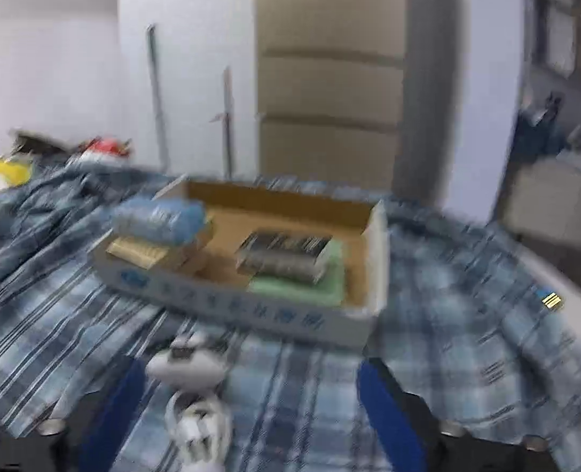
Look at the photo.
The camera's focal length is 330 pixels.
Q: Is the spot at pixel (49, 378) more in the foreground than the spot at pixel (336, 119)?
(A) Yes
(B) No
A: (A) Yes
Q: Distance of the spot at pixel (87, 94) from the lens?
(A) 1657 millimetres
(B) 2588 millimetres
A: (B) 2588 millimetres
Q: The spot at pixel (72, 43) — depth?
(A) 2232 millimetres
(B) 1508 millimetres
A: (A) 2232 millimetres
